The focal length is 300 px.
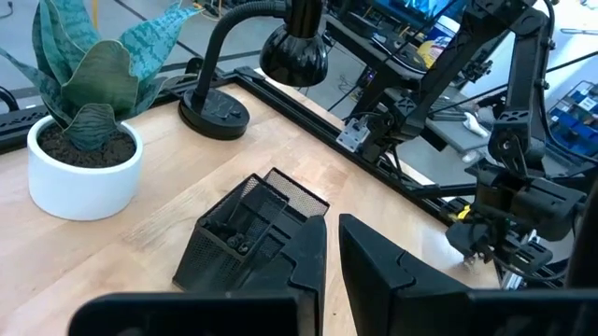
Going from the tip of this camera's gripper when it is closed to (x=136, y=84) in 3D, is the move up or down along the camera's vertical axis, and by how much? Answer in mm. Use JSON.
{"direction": "up", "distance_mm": 89}

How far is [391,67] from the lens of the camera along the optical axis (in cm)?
111.2

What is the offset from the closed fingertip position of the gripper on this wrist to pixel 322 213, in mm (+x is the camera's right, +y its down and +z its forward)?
(22, 44, 345)

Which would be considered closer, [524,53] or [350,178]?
[524,53]

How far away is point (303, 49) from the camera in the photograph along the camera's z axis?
0.520 metres

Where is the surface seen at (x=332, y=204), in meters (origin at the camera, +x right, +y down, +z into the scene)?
(0.056, 0.061, 0.548)

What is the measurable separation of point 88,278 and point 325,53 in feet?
1.583

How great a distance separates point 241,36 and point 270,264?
13.282ft

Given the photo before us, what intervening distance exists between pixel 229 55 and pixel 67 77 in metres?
3.057

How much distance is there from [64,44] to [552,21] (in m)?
0.604

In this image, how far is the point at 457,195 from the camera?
66.1 cm

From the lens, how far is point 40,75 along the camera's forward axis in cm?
25.4

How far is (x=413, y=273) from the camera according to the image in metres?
0.063

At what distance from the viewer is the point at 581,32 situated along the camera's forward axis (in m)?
4.227

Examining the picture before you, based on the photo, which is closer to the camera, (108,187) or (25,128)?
(108,187)

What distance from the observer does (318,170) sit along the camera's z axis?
610 millimetres

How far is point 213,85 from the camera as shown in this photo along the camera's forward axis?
64.5cm

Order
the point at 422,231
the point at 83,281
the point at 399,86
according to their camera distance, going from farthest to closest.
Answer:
the point at 399,86, the point at 422,231, the point at 83,281

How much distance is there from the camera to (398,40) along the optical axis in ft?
4.211

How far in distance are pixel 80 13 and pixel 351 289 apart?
0.342m

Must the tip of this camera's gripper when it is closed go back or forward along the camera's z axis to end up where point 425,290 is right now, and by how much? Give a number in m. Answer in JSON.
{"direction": "back", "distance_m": 0.053}

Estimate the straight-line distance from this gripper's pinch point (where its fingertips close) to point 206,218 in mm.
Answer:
186

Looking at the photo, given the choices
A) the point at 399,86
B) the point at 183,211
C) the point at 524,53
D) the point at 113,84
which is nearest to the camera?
the point at 113,84

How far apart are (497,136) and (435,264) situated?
252 millimetres

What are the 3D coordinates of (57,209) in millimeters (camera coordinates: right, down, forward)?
(-245, 39, 301)

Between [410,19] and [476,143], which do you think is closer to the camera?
[476,143]

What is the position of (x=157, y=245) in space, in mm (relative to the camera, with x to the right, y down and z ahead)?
(-161, 83, 338)
